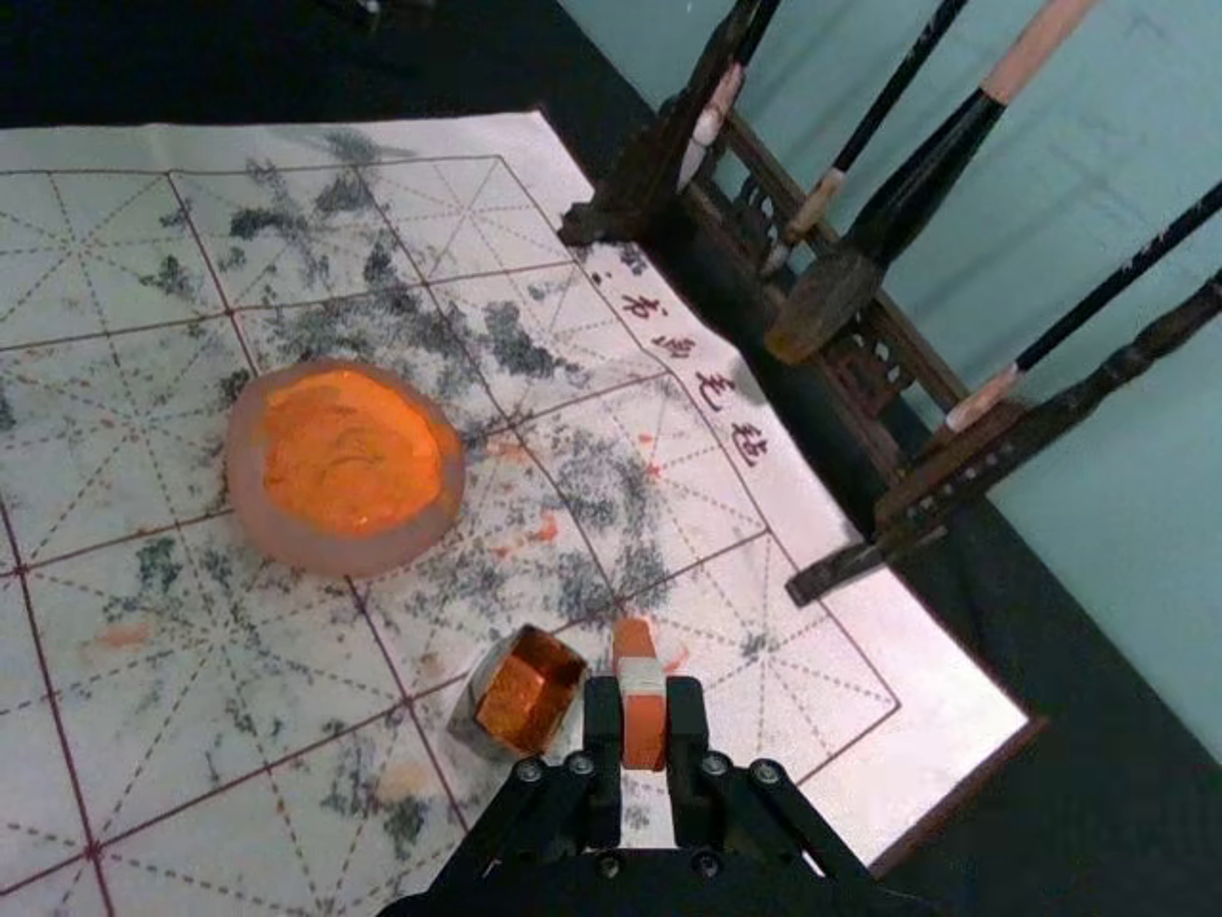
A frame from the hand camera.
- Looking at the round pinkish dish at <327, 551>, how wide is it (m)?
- 0.092 metres
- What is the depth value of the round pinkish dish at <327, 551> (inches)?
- 11.2 inches
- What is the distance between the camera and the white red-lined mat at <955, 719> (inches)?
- 13.6 inches
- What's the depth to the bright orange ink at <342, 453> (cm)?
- 30.7 centimetres
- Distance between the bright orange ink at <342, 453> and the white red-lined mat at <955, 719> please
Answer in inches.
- 11.7 inches
